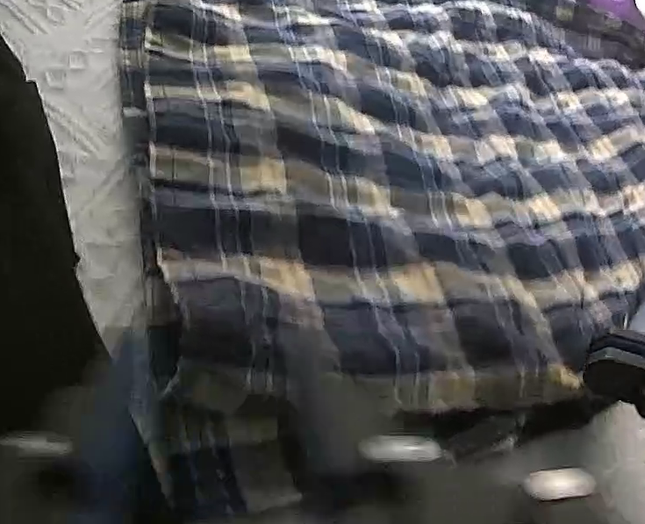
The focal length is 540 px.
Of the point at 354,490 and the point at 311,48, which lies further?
the point at 311,48

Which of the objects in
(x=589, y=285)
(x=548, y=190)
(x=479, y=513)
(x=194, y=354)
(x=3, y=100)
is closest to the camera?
(x=479, y=513)

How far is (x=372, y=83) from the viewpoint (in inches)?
9.93

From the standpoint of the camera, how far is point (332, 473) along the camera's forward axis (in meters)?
0.081

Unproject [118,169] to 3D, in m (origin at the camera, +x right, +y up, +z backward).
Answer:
(-0.072, 0.033, -0.181)

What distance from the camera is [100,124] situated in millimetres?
190

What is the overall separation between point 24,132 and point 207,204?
0.233 feet

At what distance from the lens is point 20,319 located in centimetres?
12.9

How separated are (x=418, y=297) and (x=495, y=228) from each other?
63mm

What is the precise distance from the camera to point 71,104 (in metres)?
0.190

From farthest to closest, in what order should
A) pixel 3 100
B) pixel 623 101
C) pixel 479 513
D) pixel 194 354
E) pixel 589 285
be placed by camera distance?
pixel 623 101 > pixel 589 285 > pixel 3 100 > pixel 194 354 > pixel 479 513

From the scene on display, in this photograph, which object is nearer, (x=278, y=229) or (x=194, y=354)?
(x=194, y=354)

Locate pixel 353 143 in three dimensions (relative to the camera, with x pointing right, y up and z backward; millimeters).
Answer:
(13, 48, -216)

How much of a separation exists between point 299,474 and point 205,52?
18.0cm

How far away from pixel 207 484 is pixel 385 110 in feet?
0.590

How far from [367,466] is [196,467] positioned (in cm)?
6.7

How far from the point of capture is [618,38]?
387 millimetres

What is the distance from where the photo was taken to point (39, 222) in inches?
5.81

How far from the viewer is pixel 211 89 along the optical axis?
0.210 m

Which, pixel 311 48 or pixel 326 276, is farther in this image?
pixel 311 48

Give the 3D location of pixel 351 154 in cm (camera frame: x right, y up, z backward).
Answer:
(1.2, 4.2, -21.2)

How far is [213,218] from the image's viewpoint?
0.550 ft

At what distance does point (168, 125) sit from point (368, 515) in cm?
15.6
